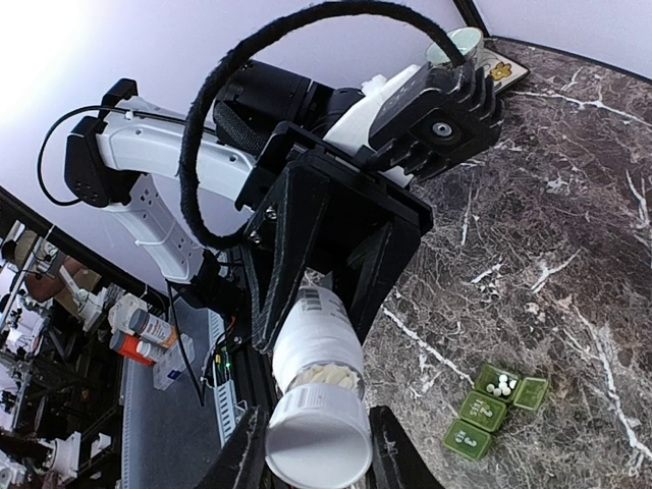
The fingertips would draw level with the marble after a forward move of 8.4 inches.
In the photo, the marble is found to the right of the gripper.
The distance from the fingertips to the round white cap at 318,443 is 0.6 inches.
